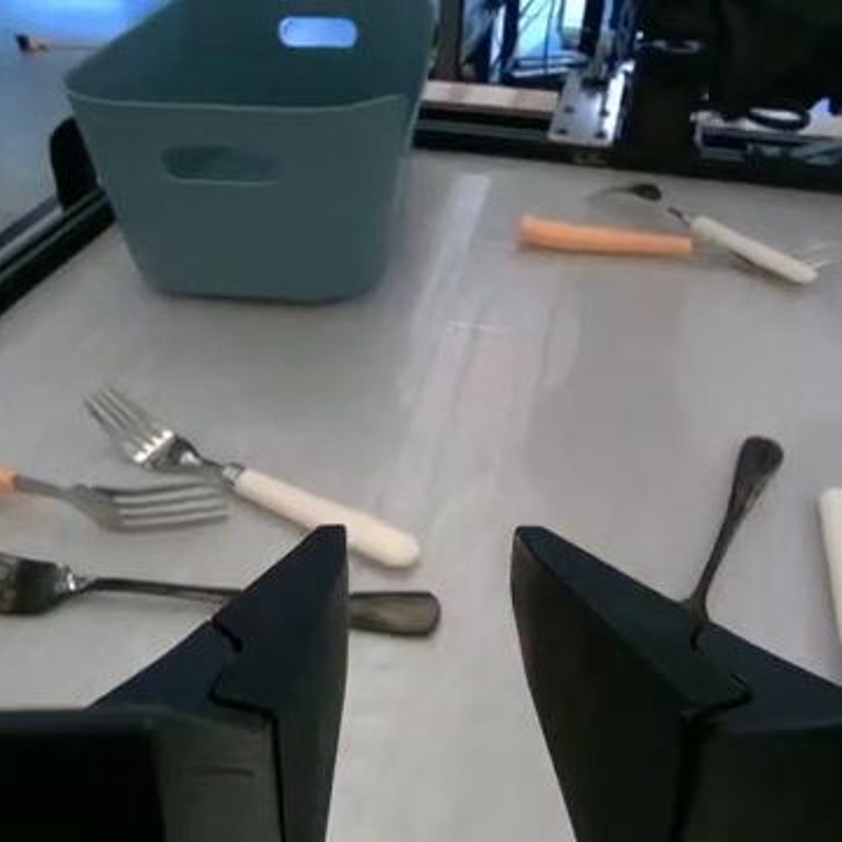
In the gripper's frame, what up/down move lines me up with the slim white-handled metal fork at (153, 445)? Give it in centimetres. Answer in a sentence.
The TCP, moving up or down in the gripper frame to center on the slim white-handled metal fork at (153, 445), needs to go 7.3 cm down.
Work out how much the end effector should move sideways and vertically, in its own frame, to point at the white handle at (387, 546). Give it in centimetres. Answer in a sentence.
Aligning the claw with the white handle at (387, 546) in the gripper frame takes 0.1 cm to the right and 9.7 cm down.
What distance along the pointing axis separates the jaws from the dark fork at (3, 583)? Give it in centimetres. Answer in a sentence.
Counting only the direction the gripper points, the dark fork at (3, 583) is ahead of the jaw tips by 15.8 cm.
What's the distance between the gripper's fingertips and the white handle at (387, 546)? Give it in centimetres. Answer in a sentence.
Distance from the claw tips to the white handle at (387, 546) is estimated at 20.5 cm.
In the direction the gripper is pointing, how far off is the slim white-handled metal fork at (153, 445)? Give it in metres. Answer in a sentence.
To be level with the slim white-handled metal fork at (153, 445), the gripper must still advance 0.232 m.
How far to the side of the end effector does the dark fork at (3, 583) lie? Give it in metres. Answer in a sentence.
The left-right offset of the dark fork at (3, 583) with respect to the end effector is 0.149 m to the left.
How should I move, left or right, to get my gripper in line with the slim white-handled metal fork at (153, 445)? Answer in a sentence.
Aligning the TCP with the slim white-handled metal fork at (153, 445) requires a shift to the left.
